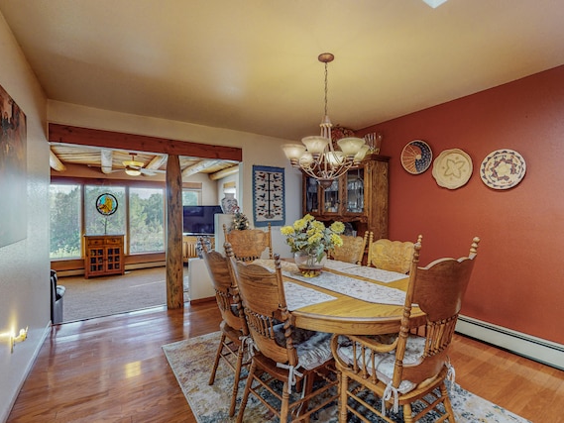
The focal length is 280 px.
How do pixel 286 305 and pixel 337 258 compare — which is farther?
pixel 337 258

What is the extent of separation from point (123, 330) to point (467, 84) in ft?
14.5

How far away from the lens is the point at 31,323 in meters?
2.34

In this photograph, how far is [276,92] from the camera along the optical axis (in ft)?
9.51

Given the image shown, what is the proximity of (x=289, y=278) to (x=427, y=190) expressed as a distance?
2.22 m

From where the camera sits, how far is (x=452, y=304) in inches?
53.1

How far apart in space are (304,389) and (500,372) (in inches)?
70.2

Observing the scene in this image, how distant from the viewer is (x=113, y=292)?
190 inches

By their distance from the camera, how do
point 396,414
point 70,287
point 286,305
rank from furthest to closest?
point 70,287
point 396,414
point 286,305

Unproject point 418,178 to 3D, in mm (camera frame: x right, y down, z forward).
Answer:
(1701, -407, 3460)

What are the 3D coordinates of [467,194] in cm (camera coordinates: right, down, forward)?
(199, -18, 299)

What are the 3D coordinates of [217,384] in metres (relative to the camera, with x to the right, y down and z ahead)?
(-0.49, 1.32, 2.10)

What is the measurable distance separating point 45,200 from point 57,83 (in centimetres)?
122

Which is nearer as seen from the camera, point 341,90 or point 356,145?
point 356,145

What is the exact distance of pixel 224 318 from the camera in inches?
80.4

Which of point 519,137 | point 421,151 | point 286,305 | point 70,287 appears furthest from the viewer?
point 70,287

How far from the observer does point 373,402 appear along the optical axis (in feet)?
6.15

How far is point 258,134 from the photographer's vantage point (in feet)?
14.6

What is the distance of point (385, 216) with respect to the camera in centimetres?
376

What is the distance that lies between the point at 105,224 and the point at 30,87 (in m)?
4.75

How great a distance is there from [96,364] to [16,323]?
0.74 m

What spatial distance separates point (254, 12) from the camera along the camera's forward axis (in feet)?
5.63

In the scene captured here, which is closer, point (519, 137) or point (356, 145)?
point (356, 145)
